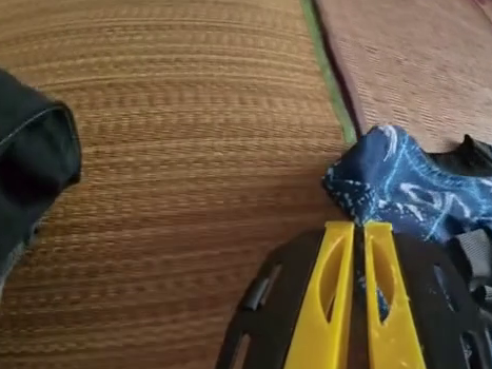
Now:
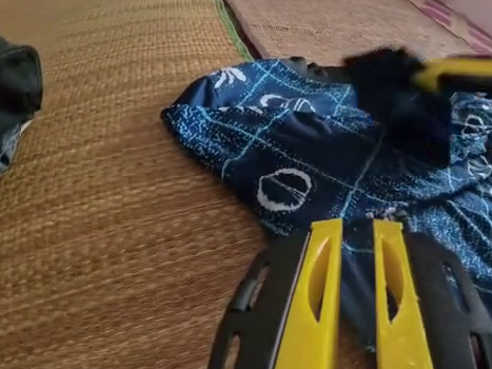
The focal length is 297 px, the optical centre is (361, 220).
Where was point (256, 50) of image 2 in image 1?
[345, 85]
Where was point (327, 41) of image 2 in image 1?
[414, 77]
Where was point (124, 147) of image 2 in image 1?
[195, 246]
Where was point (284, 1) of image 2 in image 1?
[372, 0]
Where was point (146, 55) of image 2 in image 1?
[214, 72]
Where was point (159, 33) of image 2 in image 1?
[231, 31]
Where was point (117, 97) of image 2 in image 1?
[177, 148]
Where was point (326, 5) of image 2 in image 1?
[413, 14]
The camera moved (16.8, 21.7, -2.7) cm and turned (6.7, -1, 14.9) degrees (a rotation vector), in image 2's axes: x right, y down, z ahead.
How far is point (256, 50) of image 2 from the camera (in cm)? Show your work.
In image 1: (345, 85)
Lens distortion: too large to triangulate
Depth by eye: about 59.7 cm
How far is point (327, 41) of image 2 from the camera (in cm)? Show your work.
In image 1: (414, 77)
Lens distortion: too large to triangulate
Depth by eye: about 78.6 cm
